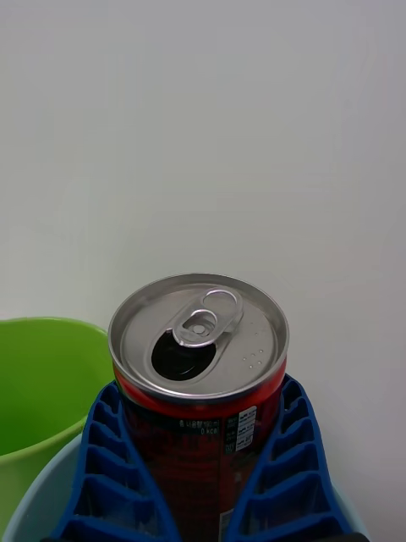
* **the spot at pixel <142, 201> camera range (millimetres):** 338
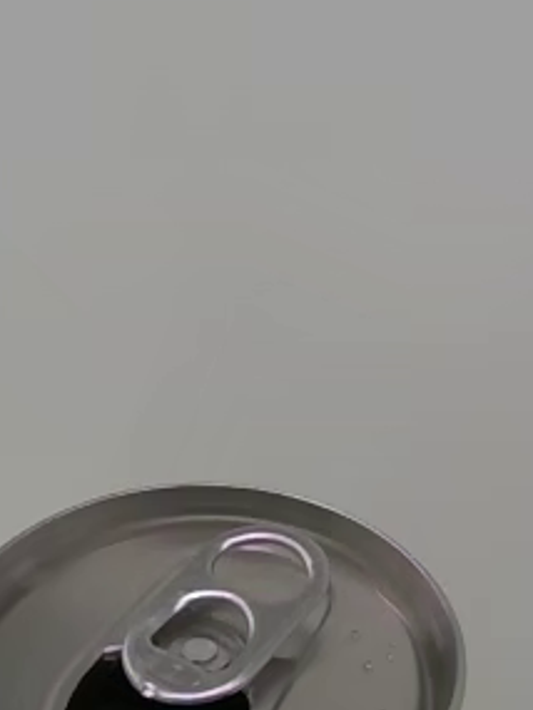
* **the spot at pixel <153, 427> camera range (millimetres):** 475
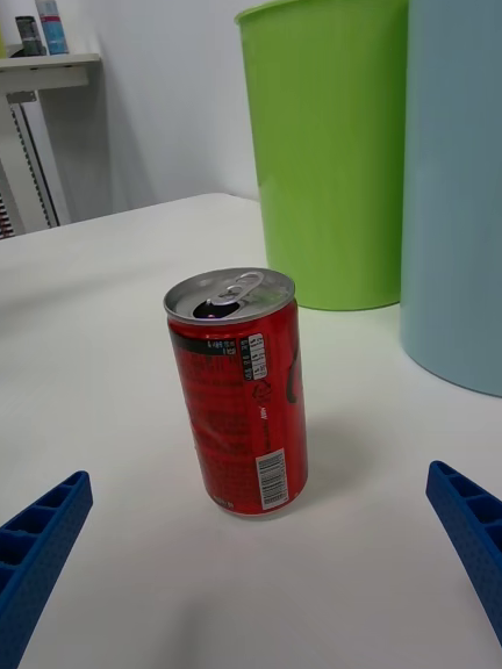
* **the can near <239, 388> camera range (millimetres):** 171
